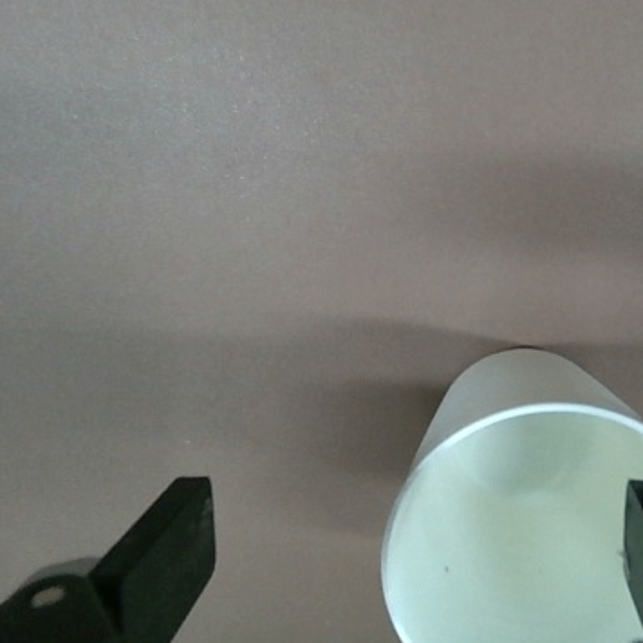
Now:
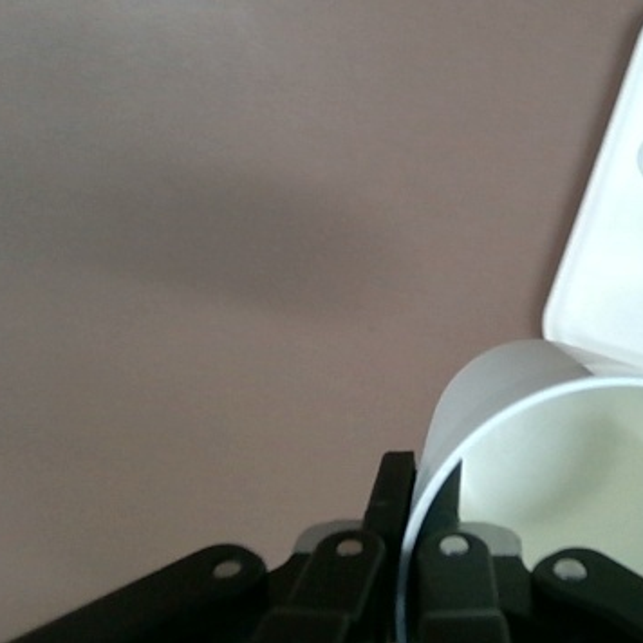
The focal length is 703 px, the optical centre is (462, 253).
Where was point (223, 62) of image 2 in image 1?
out of view
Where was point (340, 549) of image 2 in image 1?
on the gripper
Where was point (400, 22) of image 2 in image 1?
out of view
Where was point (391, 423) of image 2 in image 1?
out of view
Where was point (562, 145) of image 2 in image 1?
out of view
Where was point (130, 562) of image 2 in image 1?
out of view
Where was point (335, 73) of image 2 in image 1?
out of view
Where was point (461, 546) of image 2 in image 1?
on the gripper
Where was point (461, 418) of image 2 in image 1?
moved
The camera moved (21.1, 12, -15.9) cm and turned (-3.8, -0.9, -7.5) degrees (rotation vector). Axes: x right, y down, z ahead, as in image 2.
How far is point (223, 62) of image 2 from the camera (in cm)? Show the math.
In image 1: out of view, so can't triangulate
Depth ~ 39.1 cm
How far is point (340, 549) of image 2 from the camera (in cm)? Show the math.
In image 1: it moves with the camera, so can't triangulate
Depth ~ 11.8 cm
